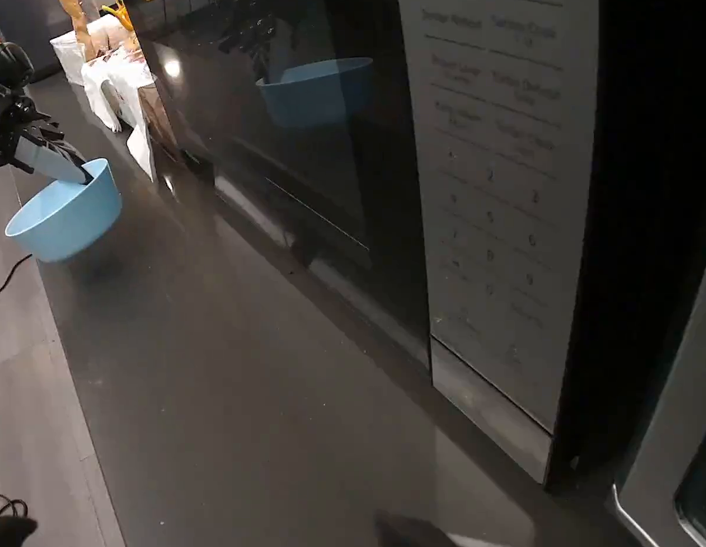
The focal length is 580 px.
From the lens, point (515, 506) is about 11.4 in away.
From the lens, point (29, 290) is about 84.9 in away.
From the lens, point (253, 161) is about 17.4 in away.
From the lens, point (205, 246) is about 20.9 in away.
